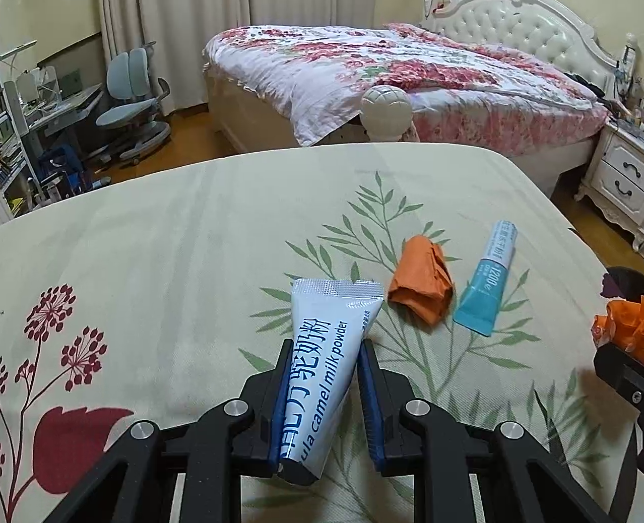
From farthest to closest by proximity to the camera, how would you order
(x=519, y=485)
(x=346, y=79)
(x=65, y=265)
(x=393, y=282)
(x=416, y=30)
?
(x=416, y=30) > (x=346, y=79) > (x=65, y=265) > (x=393, y=282) > (x=519, y=485)

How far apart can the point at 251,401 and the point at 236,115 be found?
1.631 metres

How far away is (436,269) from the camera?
0.520 ft

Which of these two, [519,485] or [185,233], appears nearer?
[519,485]

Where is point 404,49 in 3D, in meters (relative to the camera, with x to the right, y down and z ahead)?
(0.302, -0.795, 0.937)

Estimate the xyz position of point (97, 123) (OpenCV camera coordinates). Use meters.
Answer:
(-1.548, -0.968, 1.573)

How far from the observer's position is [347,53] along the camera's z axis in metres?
0.716

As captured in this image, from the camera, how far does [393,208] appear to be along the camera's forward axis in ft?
0.744

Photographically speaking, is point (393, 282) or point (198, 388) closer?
point (198, 388)

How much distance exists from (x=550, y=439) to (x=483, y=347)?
64 millimetres

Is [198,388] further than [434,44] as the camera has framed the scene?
No

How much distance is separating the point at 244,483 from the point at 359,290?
0.103m

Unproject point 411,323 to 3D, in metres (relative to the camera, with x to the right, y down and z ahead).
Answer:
(0.047, 0.032, 0.156)

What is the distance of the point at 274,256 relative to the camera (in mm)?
194

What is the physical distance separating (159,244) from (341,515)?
8.04 inches

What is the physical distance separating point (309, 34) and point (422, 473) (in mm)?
2167

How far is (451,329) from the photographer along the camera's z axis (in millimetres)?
152

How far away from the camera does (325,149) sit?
29.9 cm

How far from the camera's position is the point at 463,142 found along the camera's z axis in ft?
2.163

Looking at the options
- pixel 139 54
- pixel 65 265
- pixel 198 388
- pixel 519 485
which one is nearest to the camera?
pixel 519 485

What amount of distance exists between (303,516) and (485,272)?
0.161 meters

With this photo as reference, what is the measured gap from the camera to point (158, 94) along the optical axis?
191.5 cm

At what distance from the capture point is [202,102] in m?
2.368
